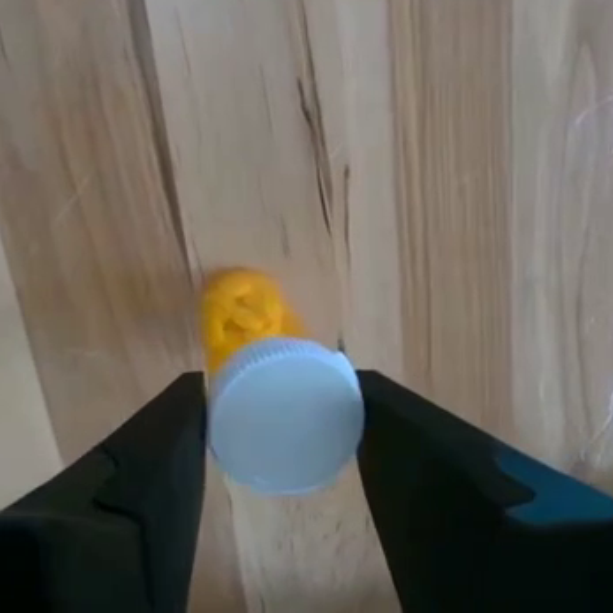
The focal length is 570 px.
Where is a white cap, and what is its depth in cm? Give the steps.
Location: (287, 401)
Endpoints: (209, 416), (363, 416)
Size in pixels = 363 - 209 = 154 px
Physical size: about 2.5 cm
Distance from the camera = focal length * physical size / size in pixels = 570 * 2.5 / 154 = 9.3 cm
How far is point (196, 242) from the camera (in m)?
0.15
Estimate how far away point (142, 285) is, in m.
0.15
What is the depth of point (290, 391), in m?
0.09
